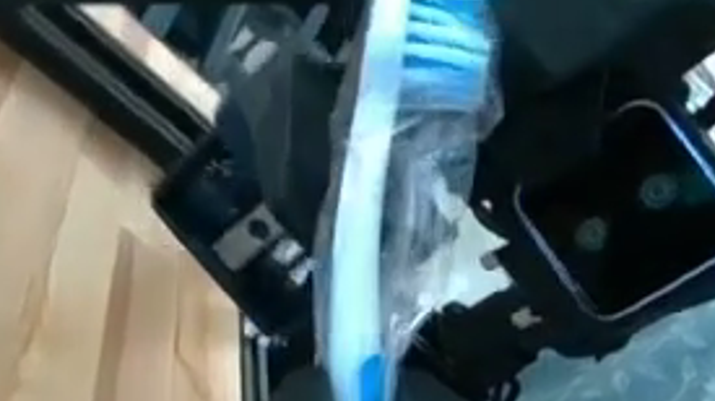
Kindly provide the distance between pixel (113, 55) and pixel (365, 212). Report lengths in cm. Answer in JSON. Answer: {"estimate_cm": 48.7}
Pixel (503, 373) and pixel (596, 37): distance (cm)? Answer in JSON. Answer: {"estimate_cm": 54.6}
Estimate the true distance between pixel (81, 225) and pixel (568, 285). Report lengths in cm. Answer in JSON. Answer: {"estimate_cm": 30.1}
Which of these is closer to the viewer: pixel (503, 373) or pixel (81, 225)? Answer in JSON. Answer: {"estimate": "pixel (81, 225)"}
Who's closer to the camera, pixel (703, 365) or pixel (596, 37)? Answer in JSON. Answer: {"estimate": "pixel (596, 37)"}
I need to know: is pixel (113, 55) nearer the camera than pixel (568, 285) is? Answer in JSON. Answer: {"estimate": false}
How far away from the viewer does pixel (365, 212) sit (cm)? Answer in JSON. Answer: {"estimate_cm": 10.7}
